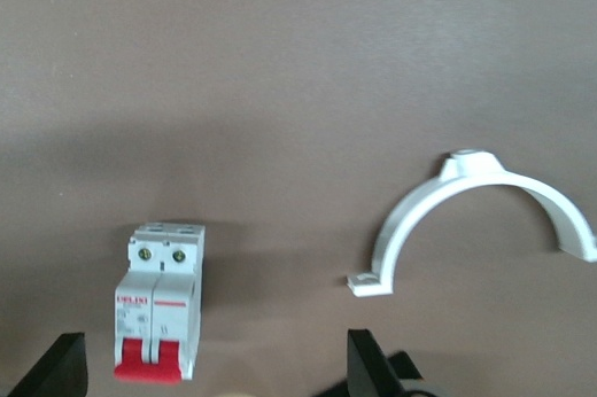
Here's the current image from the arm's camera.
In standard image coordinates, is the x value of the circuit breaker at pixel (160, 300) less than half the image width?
yes
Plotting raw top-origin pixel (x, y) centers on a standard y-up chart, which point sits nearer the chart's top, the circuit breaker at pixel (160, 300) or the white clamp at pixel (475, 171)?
the circuit breaker
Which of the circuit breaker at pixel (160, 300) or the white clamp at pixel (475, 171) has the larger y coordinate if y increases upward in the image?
the white clamp
